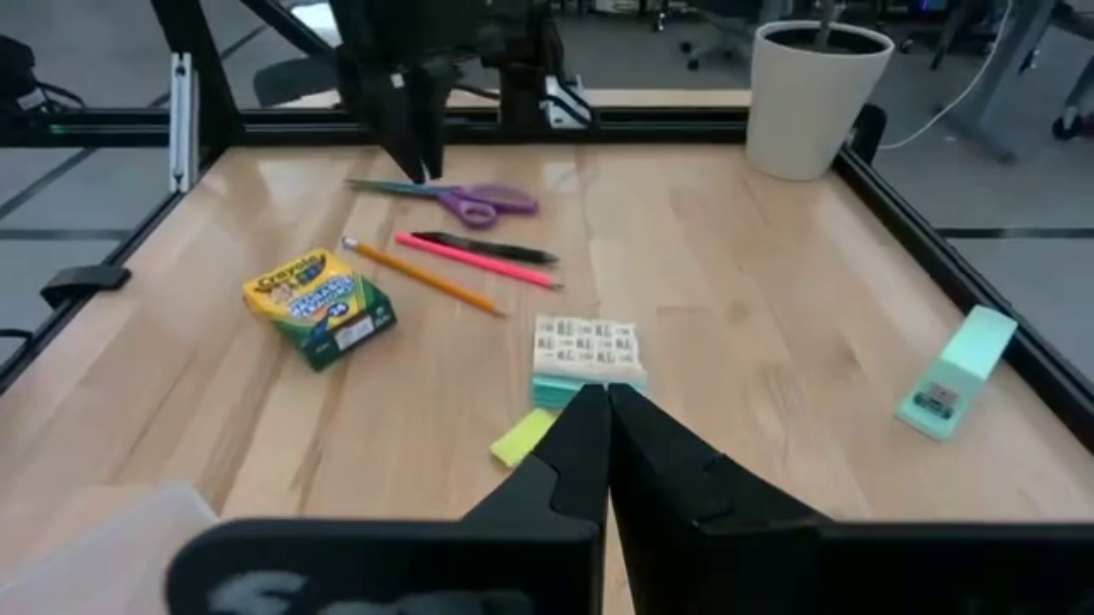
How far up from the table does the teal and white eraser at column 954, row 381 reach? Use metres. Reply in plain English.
I'd say 0.052 m.

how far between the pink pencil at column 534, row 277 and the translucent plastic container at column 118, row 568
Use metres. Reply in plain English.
Straight line: 0.325 m.

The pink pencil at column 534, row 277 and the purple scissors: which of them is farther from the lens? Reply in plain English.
The purple scissors is more distant.

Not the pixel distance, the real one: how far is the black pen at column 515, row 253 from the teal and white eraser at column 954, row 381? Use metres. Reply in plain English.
About 0.335 m apart.

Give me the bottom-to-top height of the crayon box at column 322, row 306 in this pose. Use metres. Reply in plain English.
It's 0.030 m tall.

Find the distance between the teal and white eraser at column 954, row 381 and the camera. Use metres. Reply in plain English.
Close to 0.336 m.

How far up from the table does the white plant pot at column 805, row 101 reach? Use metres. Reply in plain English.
It's 0.135 m tall.

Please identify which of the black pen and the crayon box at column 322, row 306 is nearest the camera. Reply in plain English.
The nearer one is the crayon box.

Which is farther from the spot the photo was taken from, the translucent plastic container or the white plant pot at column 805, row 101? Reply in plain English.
It would be the white plant pot.

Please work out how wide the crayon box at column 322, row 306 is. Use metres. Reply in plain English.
Looks like 0.070 m.

